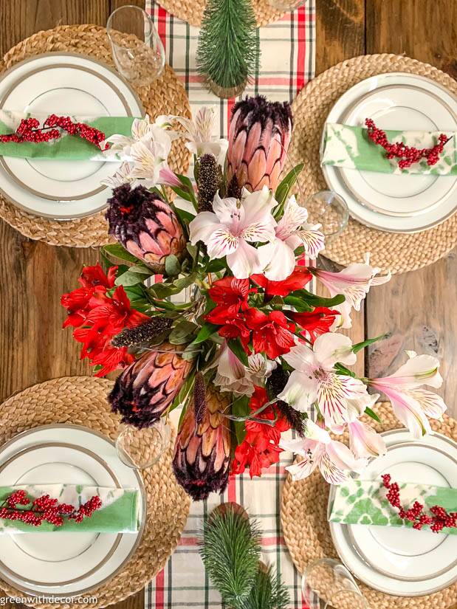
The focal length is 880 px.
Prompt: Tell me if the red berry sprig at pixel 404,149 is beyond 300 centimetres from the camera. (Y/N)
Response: N.

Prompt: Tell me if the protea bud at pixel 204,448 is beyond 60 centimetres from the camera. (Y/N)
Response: Y.

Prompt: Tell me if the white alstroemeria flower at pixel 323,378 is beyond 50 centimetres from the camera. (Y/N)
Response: Y.

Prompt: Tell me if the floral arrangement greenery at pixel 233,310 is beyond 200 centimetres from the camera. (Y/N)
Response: N.

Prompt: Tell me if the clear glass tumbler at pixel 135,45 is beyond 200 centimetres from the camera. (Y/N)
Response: N.

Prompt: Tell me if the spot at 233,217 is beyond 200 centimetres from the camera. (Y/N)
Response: N.

